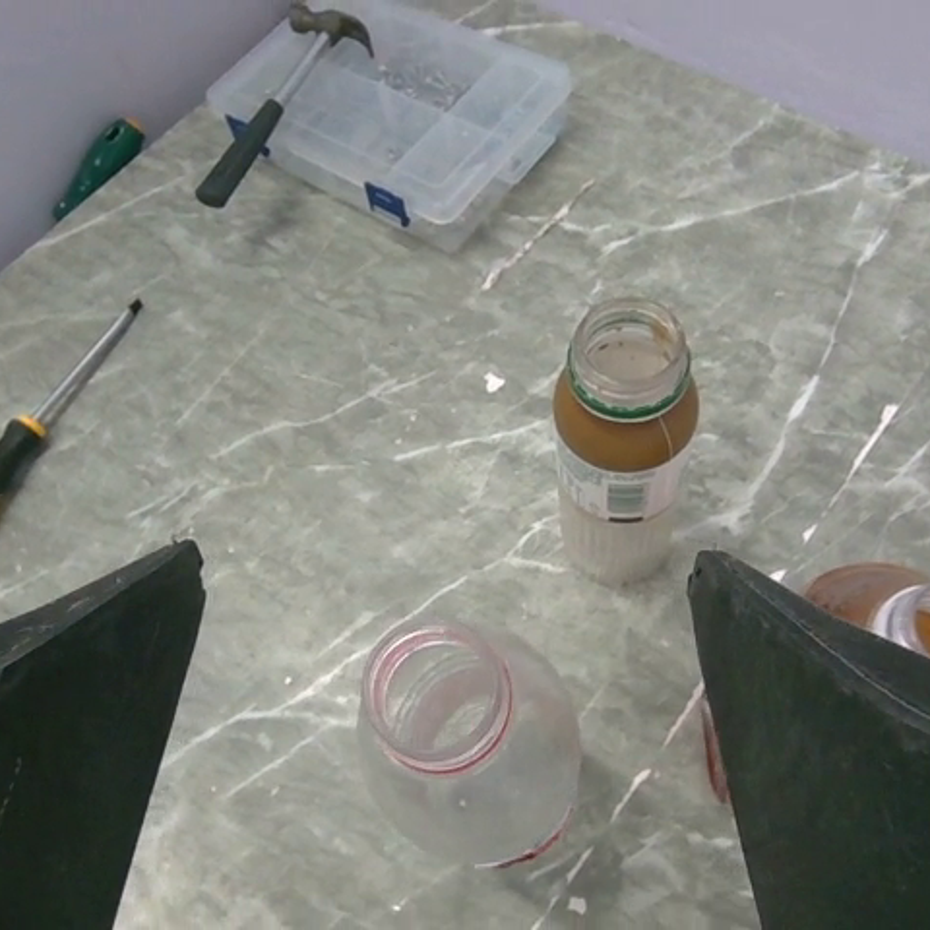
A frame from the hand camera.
Starting from the middle of the photo, should the arm slide right or left to touch the short bottle at pixel (626, 392)?
(A) right
(B) left
(A) right

If you stood facing the lens, would the short bottle at pixel (626, 392) be on your right compared to the hammer at pixel (245, 144)?
(A) no
(B) yes
(A) no

Suppose you stand behind the camera facing the same way. Which shoulder, left or right, is the hammer at pixel (245, 144) closer to?
(A) right
(B) left
(B) left

If a scanner read this picture from top to bottom, which of the hammer at pixel (245, 144) or the short bottle at pixel (626, 392) would get scanned last?
(A) the hammer
(B) the short bottle
(B) the short bottle

